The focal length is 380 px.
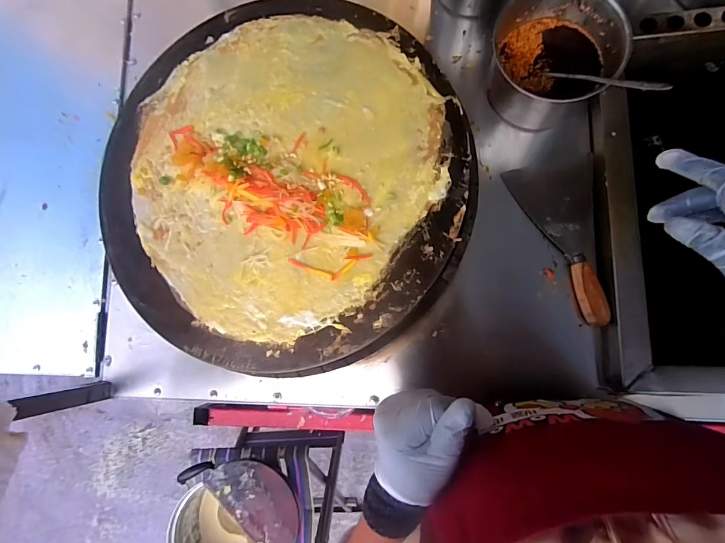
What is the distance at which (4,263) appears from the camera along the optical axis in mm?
609

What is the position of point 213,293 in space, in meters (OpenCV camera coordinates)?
(-0.168, 0.026, 0.435)

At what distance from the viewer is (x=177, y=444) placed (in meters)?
1.496

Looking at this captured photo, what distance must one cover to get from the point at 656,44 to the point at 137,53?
2.453 feet

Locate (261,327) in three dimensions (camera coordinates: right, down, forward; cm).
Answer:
(-11.1, 6.2, 42.1)

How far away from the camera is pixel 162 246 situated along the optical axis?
0.451 metres

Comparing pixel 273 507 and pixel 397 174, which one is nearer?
pixel 397 174

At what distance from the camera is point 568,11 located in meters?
0.459

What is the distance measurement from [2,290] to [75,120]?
293 millimetres

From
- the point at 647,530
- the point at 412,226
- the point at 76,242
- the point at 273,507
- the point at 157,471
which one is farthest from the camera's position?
the point at 157,471

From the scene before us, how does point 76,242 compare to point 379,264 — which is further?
point 76,242

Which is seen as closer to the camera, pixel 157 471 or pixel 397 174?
pixel 397 174

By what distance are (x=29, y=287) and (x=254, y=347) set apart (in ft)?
1.456

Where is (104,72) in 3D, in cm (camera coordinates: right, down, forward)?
(-41.6, -32.2, 62.6)

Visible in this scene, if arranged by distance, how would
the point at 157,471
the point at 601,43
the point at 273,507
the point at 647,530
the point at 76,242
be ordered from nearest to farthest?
the point at 647,530 < the point at 601,43 < the point at 76,242 < the point at 273,507 < the point at 157,471

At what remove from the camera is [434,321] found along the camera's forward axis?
1.596 ft

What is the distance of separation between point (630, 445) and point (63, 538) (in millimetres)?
2150

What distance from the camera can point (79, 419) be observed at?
156.7cm

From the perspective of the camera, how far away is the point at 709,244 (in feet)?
0.976

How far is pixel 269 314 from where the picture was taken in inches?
16.55

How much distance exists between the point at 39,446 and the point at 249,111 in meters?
1.904

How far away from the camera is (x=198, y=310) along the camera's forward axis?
17.04 inches

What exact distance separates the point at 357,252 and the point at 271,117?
0.621 ft
